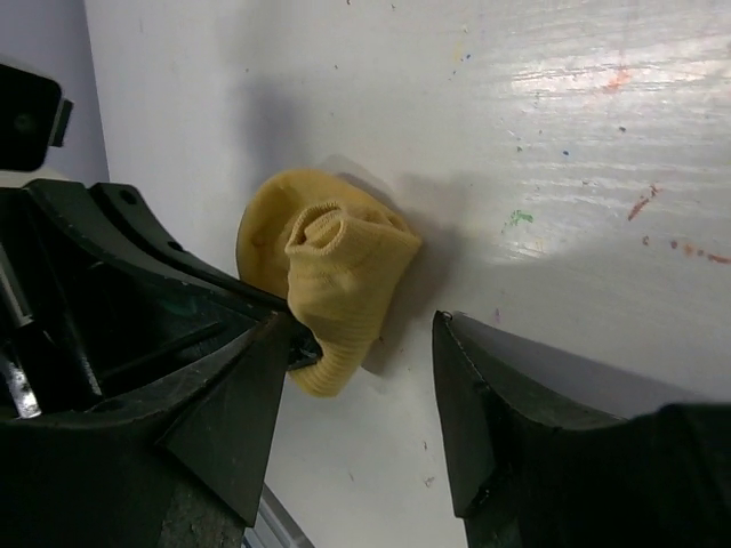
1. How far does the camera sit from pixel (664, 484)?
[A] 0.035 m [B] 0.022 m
A
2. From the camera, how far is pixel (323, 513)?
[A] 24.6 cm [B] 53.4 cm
A
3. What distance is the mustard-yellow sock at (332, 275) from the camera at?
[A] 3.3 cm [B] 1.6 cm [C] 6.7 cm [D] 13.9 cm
D
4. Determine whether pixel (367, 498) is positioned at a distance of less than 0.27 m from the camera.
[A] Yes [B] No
A
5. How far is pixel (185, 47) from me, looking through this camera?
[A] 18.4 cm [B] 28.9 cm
B
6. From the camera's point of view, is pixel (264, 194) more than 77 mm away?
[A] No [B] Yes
B
